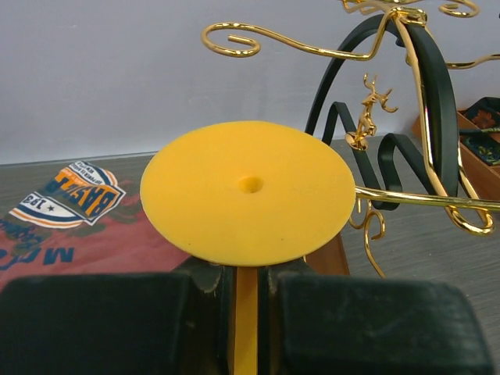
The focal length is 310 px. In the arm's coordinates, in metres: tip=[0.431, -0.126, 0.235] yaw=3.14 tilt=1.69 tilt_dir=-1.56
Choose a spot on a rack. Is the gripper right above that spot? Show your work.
Rack: pixel (413, 200)
Going straight down, the gripper lands at: (245, 223)
Error right in the picture ~ 0.080 m
Error up in the picture ~ 0.006 m
Picture right, in the arm's axes = (cos(yaw), sin(yaw)) = (cos(3.14), sin(3.14)) = (-1.000, 0.002)
Picture up, in the arm's axes = (-sin(yaw), cos(yaw)) = (-0.002, -1.000)
Move = error right * picture right + error up * picture up = 0.080 * (-1.000, 0.002) + 0.006 * (-0.002, -1.000) = (-0.080, -0.006) m
Target = tip + move = (0.431, -0.126) + (-0.080, -0.006) = (0.351, -0.132) m
Distance to move = sqrt((-0.080)**2 + (-0.006)**2) = 0.080 m
Lined up (within 0.02 m)? 0.080 >= 0.02, so no
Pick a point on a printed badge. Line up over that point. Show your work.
Printed badge: pixel (70, 211)
Going straight down, the gripper lands at: (245, 223)
Error right in the picture ~ -0.205 m
Error up in the picture ~ 0.166 m
Picture right, in the arm's axes = (cos(yaw), sin(yaw)) = (cos(3.14), sin(3.14)) = (-1.000, 0.002)
Picture up, in the arm's axes = (-sin(yaw), cos(yaw)) = (-0.002, -1.000)
Move = error right * picture right + error up * picture up = -0.205 * (-1.000, 0.002) + 0.166 * (-0.002, -1.000) = (0.205, -0.166) m
Target = tip + move = (0.431, -0.126) + (0.205, -0.166) = (0.636, -0.292) m
Distance to move = sqrt(0.205**2 + (-0.166)**2) = 0.264 m
Lined up already (within 0.02 m)? 0.264 >= 0.02, so no
